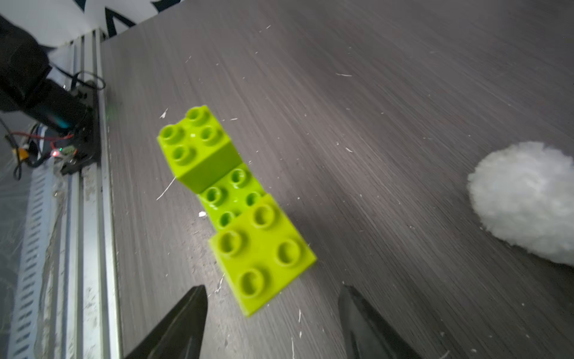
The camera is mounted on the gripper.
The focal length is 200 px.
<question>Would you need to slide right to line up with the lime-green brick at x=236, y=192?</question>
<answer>no</answer>
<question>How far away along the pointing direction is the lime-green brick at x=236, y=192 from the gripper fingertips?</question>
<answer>roughly 1.3 inches</answer>
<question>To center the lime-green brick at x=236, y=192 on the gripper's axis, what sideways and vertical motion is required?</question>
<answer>left 0.9 inches, up 1.3 inches</answer>
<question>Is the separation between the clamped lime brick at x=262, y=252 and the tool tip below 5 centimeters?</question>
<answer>yes</answer>
